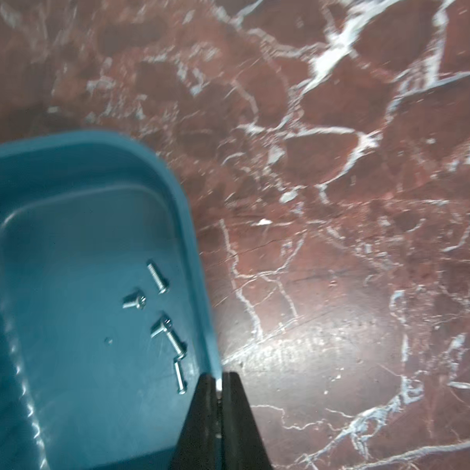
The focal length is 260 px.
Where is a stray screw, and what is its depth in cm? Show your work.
Position in the image: (161, 327)
Edges: (155, 323), (186, 350)
Size in the image = sqrt((186 - 155)^2 + (350 - 323)^2) = 41 px
Actual size: about 3.0 cm
Depth = focal length * actual size / size in the image = 260 * 3.0 / 41 = 19.0 cm
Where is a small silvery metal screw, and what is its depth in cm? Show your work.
Position in the image: (161, 282)
Edges: (151, 260), (165, 292)
Size in the image = sqrt((165 - 151)^2 + (292 - 260)^2) = 35 px
Actual size: about 2.5 cm
Depth = focal length * actual size / size in the image = 260 * 2.5 / 35 = 18.6 cm
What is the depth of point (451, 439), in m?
0.217
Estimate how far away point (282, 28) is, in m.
0.199
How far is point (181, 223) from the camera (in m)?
0.135
